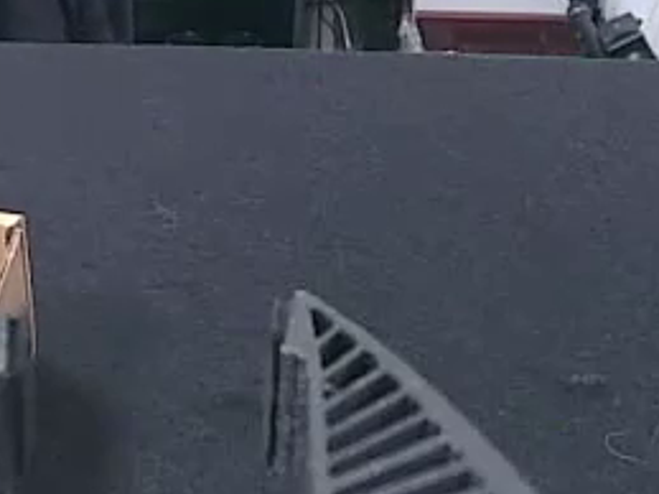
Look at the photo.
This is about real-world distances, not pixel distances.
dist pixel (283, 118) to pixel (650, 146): 12 cm.
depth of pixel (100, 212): 35 cm.
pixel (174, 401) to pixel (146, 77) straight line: 15 cm.
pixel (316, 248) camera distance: 34 cm.
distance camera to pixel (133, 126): 38 cm.
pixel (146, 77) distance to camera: 41 cm.
